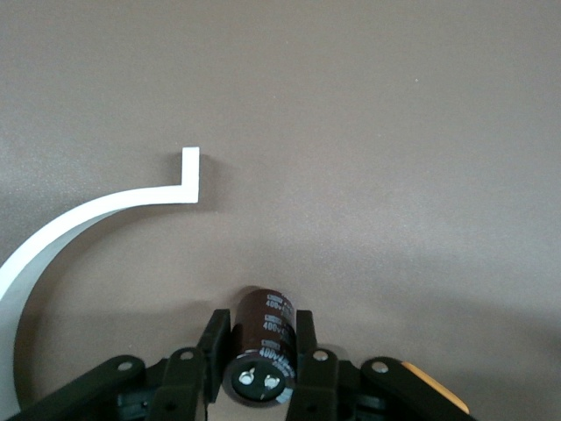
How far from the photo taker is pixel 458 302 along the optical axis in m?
0.201

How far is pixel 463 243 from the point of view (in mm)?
203

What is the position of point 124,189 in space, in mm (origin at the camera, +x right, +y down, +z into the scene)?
(-77, -12, 165)

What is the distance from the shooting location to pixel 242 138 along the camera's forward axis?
178 millimetres

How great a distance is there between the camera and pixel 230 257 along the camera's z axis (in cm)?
17.4

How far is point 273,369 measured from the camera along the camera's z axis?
0.123m

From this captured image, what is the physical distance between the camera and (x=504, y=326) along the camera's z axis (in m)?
0.204

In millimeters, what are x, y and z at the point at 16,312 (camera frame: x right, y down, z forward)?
(-114, 42, 144)

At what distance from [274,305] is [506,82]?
199 mm

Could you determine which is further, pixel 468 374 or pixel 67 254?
pixel 468 374

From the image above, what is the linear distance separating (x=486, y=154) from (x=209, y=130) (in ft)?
0.545

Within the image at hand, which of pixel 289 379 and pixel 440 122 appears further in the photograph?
pixel 440 122

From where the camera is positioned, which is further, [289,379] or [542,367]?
[542,367]

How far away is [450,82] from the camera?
0.674 ft

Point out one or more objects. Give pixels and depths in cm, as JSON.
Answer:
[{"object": "white curved strip", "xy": [87, 219], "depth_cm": 13.8}, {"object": "capacitor", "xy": [264, 337], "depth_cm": 13.1}]

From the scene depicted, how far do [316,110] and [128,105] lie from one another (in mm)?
97

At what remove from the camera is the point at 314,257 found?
0.603 ft

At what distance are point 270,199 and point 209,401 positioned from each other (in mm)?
97
